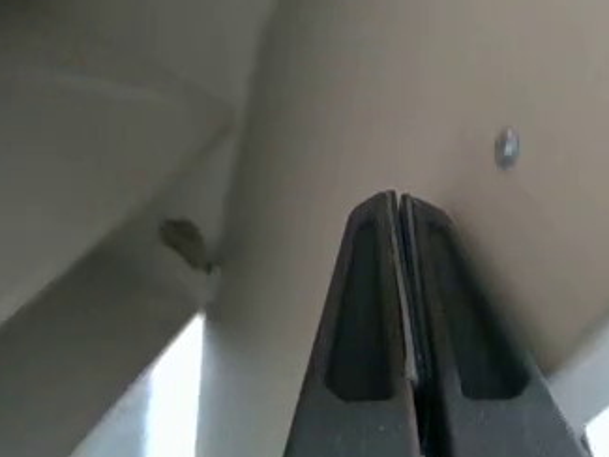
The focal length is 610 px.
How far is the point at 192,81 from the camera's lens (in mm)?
564

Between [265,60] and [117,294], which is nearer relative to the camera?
[265,60]

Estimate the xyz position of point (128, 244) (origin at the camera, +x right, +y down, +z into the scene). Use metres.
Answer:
(-0.207, 0.020, 0.744)

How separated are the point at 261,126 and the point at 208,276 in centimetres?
24.6

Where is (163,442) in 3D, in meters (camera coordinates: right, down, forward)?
(-0.172, 0.266, 0.762)

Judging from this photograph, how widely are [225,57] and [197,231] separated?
21.3cm

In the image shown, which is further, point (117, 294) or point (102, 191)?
point (117, 294)

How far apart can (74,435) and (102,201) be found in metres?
0.287

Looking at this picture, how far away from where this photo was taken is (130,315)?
72.8 cm

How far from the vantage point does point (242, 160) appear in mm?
562

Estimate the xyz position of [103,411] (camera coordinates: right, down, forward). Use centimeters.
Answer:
(-20.4, 18.8, 63.7)

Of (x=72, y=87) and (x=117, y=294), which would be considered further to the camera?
(x=117, y=294)

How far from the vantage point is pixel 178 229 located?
682 millimetres

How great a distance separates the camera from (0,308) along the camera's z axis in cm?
37.8

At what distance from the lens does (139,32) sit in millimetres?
560

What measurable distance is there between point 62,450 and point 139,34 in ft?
1.313

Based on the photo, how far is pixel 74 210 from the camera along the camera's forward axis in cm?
44.3

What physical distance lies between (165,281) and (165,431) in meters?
0.189

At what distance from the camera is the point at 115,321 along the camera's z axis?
715 mm

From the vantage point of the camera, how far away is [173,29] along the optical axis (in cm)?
54.0

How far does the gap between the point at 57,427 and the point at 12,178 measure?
28.9cm
